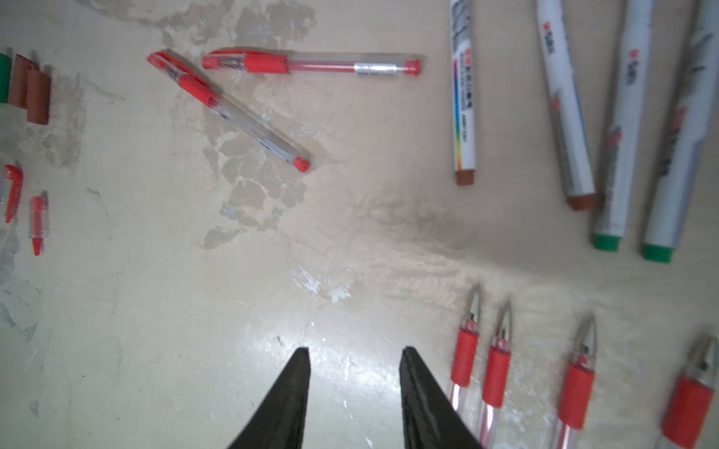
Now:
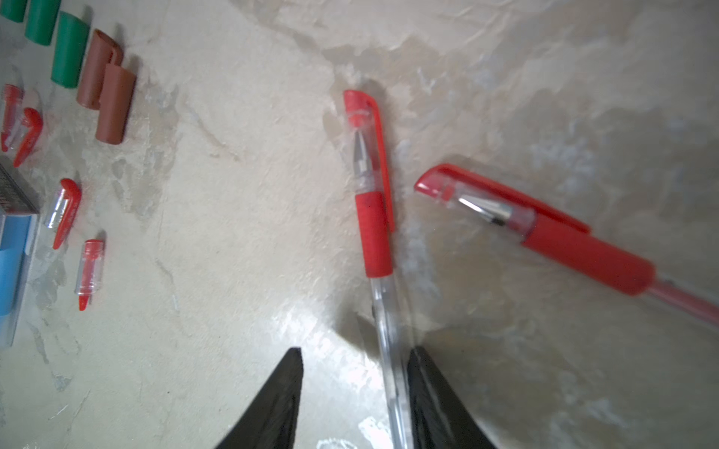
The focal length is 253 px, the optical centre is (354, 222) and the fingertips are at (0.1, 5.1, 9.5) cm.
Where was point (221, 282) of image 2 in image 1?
[130, 177]
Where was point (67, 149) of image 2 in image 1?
[6, 148]
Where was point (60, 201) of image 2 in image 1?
[6, 182]
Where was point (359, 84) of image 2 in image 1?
[174, 32]
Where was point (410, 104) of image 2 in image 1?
[198, 33]
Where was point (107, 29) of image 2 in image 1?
[25, 54]
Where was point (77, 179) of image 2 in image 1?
[17, 164]
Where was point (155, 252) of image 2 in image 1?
[84, 184]
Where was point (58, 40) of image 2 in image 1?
out of view
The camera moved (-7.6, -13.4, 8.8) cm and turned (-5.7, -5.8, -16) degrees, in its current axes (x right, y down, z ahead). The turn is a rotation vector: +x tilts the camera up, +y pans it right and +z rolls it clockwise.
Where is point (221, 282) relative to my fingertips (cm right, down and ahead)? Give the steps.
Same point in image 1: (130, 177)
Lens distortion: small
With the camera's turn undone = (130, 177) rotated by (5.7, 5.8, 16) degrees = (188, 101)
Parallax in y = 101 - 282 = -181 px
Pixels from centre = 101 - 222 = -121 px
Depth = (focal length * move down - pixels from centre * move ahead) / parallax = (253 * (-13.4) - (-121) * 8.8) / (-181) = (-3390.2 - (-1064.8)) / (-181) = -2325.4 / (-181) = 12.8 cm
Right of the camera: about -6.7 cm
Down from the camera: about 2.9 cm
Offset = (right, down, depth) - fingertips = (-6.7, 2.9, 12.8) - (0.1, 5.1, 9.5) = (-6.8, -2.2, 3.3) cm
Between the fingers? no
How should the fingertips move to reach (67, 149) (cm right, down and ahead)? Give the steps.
Same point in image 1: (6, 148)
Lens distortion: small
With the camera's turn undone = (6, 148) rotated by (5.7, 5.8, 16) degrees = (90, 46)
Parallax in y = 46 - 149 = -103 px
Pixels from centre = 46 - 222 = -176 px
Depth = (focal length * move down - pixels from centre * move ahead) / parallax = (253 * (-13.4) - (-176) * 8.8) / (-103) = (-3390.2 - (-1548.8)) / (-103) = -1841.4 / (-103) = 17.9 cm
Right of the camera: about -20.4 cm
Down from the camera: about -4.8 cm
Offset = (right, down, depth) - fingertips = (-20.4, -4.8, 17.9) - (0.1, 5.1, 9.5) = (-20.5, -9.9, 8.4) cm
Between the fingers? no
